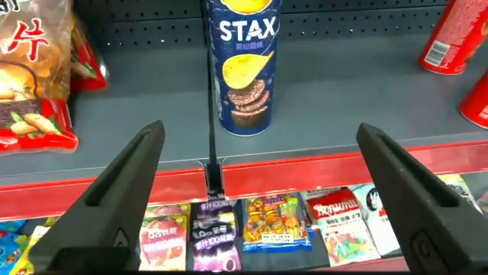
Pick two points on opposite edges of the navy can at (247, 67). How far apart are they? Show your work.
Actual size: about 6.0 cm
Edge pixels: (213, 67), (274, 67)
Apparent size = 274 - 213 = 61 px
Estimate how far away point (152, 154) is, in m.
0.111
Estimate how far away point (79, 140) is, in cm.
30.2
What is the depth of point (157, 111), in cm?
33.6
